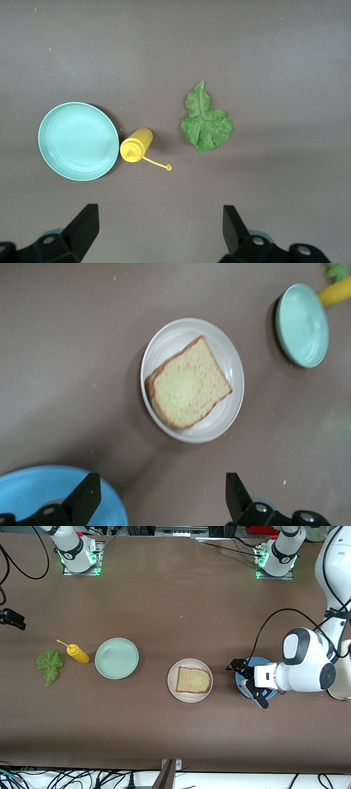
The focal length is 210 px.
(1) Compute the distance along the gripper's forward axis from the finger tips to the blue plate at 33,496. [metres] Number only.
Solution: 0.071
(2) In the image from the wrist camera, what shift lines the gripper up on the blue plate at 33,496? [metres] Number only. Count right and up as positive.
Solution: -0.154, -0.058
